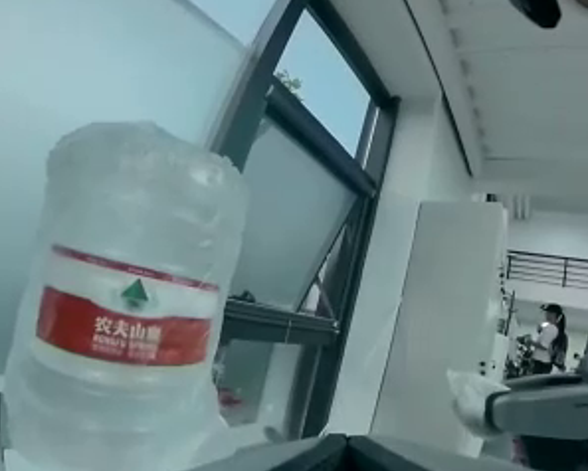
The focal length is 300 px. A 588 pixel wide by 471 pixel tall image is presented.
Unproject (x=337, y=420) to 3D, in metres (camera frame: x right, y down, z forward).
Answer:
(0.203, 0.950, 1.338)

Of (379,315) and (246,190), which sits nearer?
(246,190)

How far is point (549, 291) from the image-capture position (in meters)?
5.30

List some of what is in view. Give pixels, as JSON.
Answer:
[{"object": "clear bottle", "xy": [129, 311]}]

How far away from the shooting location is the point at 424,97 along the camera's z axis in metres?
1.78

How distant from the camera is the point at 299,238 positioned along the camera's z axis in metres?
1.49

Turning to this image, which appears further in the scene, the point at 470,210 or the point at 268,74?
the point at 470,210

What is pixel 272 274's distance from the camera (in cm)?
141.3

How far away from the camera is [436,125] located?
168.8cm

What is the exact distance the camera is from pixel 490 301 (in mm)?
1128

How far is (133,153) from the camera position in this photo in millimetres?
313

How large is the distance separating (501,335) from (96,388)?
2262 mm

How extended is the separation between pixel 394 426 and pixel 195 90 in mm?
1589

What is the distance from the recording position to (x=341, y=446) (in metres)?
0.08

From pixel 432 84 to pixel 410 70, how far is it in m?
0.17

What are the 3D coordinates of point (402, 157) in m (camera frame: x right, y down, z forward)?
(0.629, -0.480, 1.703)

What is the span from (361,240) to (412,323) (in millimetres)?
542

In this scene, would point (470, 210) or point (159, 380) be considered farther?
point (470, 210)
